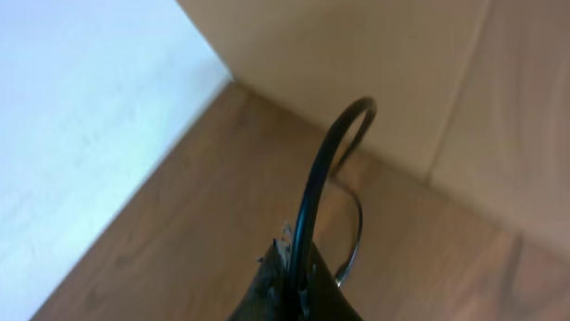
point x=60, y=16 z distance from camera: 35.3 centimetres.
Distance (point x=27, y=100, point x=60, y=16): 11.2 centimetres.
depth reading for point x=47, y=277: 51.6 centimetres.
